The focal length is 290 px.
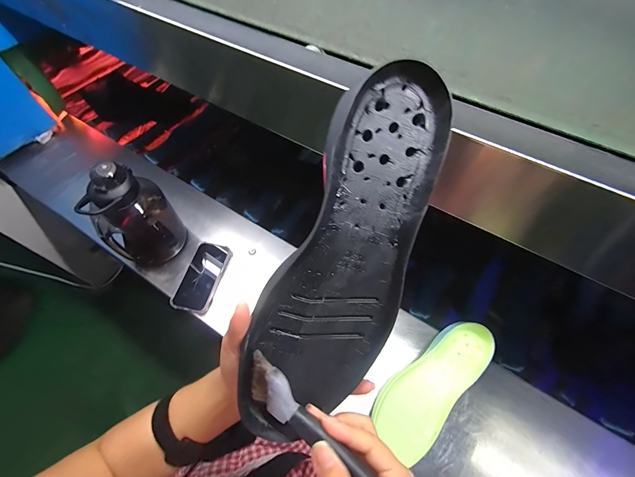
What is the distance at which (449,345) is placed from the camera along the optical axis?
542mm

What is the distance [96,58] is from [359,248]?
4.799 ft

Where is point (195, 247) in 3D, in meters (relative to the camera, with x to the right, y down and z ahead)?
(-0.276, 0.020, 0.668)

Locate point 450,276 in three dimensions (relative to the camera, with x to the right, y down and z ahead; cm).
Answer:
(30.0, 8.5, 66.2)

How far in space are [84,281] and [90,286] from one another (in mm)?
31

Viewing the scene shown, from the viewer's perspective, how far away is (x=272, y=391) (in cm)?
23.2

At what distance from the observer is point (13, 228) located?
36.28 inches

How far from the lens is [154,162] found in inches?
35.59

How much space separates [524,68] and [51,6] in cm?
71.5

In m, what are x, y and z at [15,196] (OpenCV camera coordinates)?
(-0.880, -0.123, 0.857)

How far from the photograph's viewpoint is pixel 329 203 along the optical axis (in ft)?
0.743

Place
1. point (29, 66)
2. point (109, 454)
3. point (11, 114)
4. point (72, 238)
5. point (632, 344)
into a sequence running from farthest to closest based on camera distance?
1. point (11, 114)
2. point (72, 238)
3. point (29, 66)
4. point (632, 344)
5. point (109, 454)

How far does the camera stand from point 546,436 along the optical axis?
0.490m

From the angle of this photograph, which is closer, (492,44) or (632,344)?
(492,44)

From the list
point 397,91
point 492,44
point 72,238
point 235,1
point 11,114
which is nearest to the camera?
point 397,91

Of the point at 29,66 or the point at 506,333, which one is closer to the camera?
the point at 506,333

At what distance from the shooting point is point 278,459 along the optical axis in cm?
39.7

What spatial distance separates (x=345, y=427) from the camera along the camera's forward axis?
0.219m

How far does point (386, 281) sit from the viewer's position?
25.1 cm

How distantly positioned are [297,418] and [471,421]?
1.415ft

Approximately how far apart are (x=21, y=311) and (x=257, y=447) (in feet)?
6.216

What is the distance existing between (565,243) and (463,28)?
0.517m

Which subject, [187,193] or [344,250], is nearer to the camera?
[344,250]
